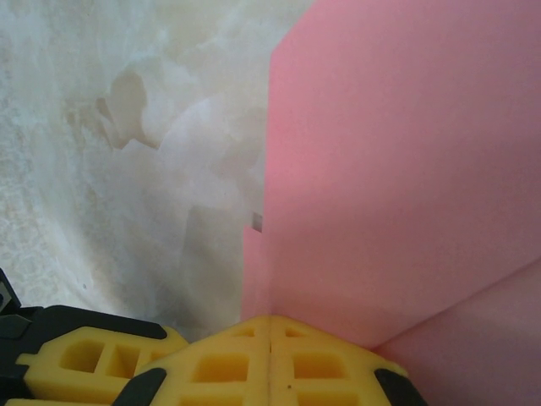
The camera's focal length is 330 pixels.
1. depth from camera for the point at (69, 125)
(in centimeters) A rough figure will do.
16 cm
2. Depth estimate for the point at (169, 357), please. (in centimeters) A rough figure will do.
7 cm
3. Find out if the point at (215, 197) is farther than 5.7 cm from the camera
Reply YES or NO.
YES
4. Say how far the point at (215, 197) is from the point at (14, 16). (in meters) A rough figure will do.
0.17 m
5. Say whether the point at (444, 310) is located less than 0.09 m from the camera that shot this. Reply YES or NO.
YES
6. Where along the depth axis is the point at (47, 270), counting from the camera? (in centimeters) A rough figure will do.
25 cm
